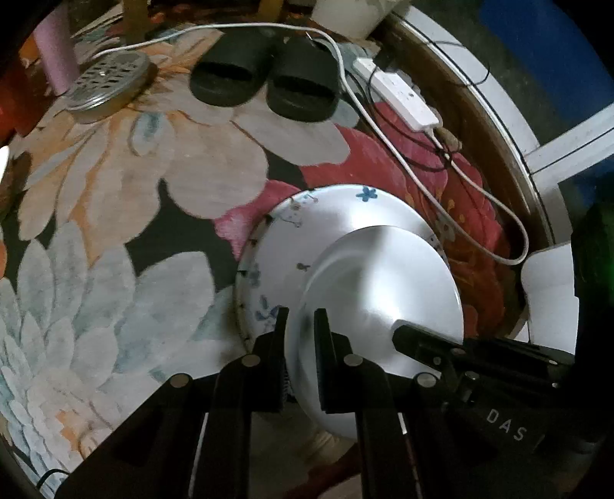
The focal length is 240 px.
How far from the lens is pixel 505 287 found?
33.3 cm

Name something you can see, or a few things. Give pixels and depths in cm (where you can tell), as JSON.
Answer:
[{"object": "white power strip", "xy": [398, 93], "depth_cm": 31.6}, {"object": "floral rug", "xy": [115, 215], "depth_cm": 17.1}, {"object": "pink cylinder", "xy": [55, 50]}, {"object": "perforated metal lid", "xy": [109, 82]}]

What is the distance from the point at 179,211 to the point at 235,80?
19.1cm

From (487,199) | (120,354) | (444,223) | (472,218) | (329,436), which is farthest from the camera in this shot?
(487,199)

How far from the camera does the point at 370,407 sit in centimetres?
5.7

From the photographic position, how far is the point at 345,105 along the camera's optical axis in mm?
296

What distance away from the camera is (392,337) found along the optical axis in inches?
5.63

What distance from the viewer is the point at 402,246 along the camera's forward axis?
0.128 m

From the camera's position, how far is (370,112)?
0.311 metres

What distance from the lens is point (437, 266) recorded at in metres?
0.126

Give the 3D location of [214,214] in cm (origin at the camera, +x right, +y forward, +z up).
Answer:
(-8.4, 20.4, 3.8)

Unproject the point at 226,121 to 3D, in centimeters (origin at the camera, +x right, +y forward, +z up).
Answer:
(-9.1, 23.0, 15.5)

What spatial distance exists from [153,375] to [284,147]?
264mm

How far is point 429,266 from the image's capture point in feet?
0.420

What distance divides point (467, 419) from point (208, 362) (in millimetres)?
188

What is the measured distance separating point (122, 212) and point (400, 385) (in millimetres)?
249

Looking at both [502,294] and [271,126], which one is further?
[502,294]

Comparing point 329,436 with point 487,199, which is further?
point 487,199
